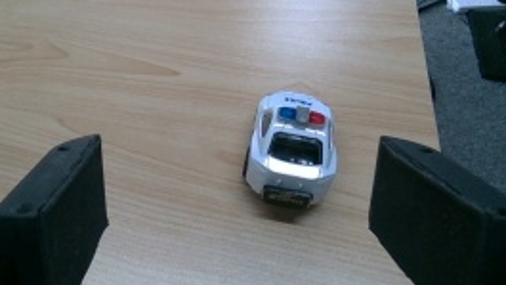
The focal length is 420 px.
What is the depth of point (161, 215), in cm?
19.7
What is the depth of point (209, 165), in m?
0.214
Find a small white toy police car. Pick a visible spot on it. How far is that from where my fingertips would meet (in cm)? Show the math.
Where the fingertips would meet: pixel (234, 163), depth: about 11.2 cm
Small white toy police car: pixel (291, 148), depth: about 18.7 cm
Ahead = object depth - fingertip depth = 18.7 - 11.2 = 7.5 cm
Right of the fingertips: about 3.1 cm
Down from the fingertips: about -0.2 cm
Straight-line distance = sqrt(ahead^2 + right^2 + down^2) = sqrt(7.5^2 + 3.1^2 + (-0.2)^2) = 8.1 cm
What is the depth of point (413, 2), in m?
0.305
